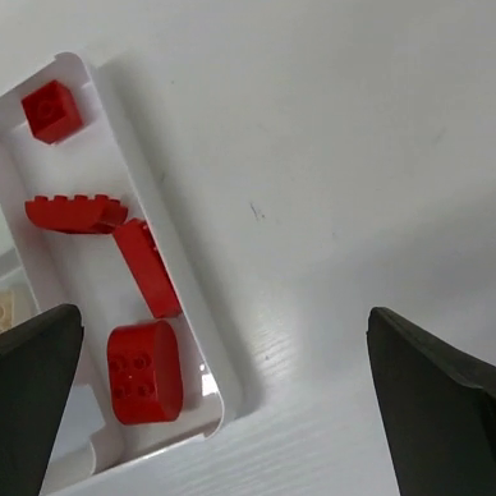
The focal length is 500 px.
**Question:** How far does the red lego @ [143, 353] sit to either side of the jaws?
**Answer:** 0.05 m to the left

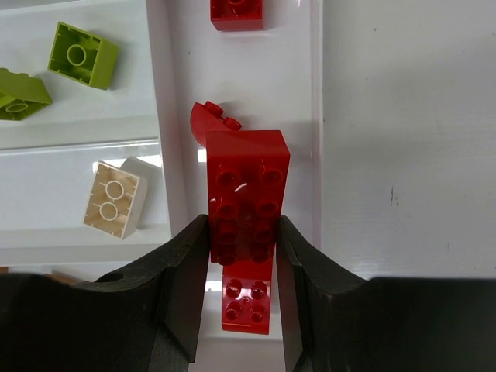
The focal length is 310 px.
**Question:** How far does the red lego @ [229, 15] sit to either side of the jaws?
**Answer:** 0.01 m to the left

